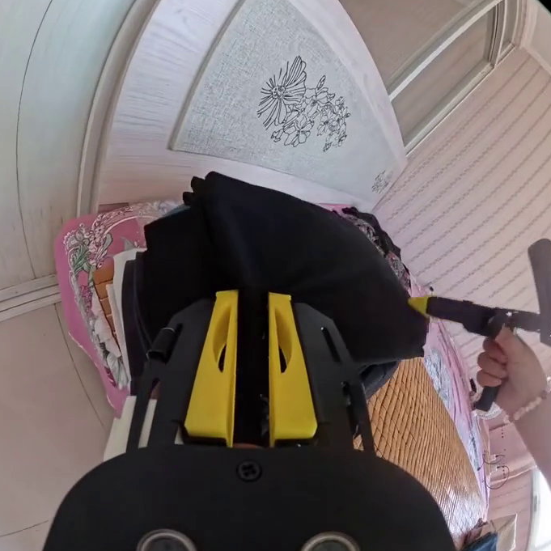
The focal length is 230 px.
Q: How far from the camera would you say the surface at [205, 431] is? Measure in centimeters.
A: About 5.5cm.
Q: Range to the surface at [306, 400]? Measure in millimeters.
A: About 67mm.
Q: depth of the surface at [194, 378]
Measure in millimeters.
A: About 70mm.
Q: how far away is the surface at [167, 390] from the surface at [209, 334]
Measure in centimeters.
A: About 2.9cm.
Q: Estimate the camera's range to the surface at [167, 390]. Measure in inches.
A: About 2.5in.
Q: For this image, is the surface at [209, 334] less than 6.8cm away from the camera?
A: No.
